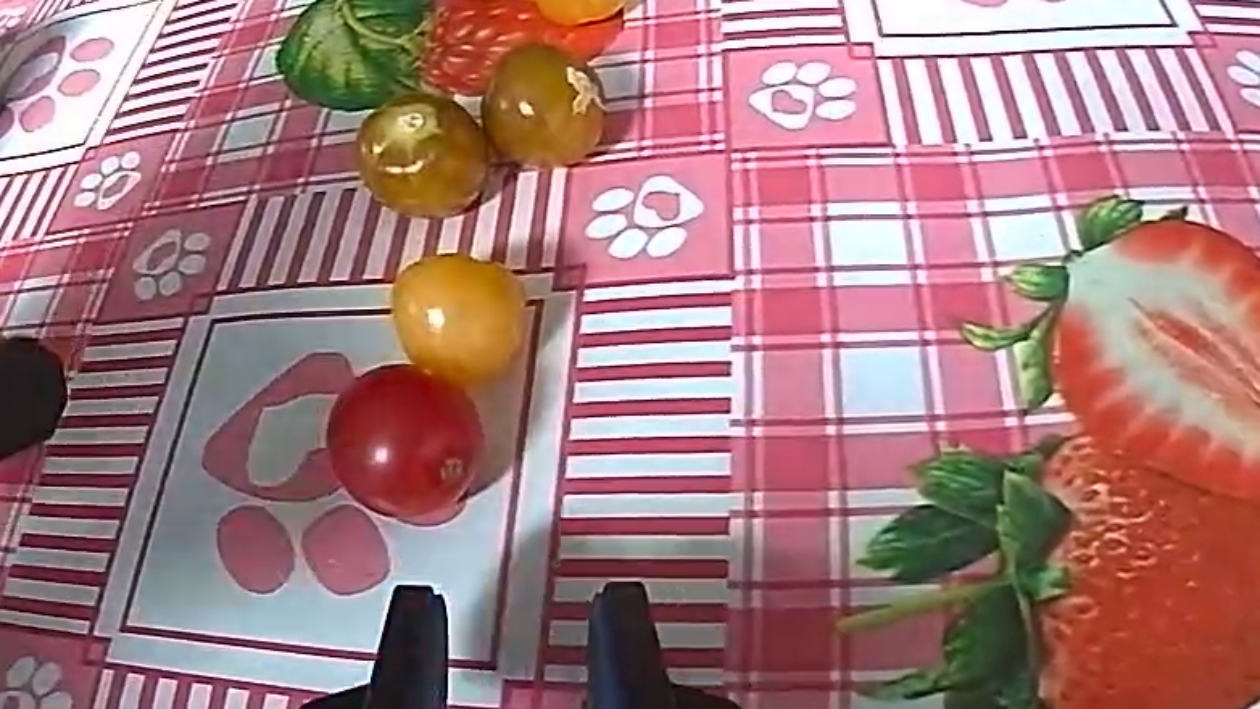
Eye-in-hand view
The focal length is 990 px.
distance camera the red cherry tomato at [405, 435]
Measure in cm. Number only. 13.5
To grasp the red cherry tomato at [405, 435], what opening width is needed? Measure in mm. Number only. 22
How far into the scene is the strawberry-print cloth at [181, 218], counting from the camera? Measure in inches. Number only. 8.0
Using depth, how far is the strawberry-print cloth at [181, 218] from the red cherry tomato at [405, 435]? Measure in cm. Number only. 9.7
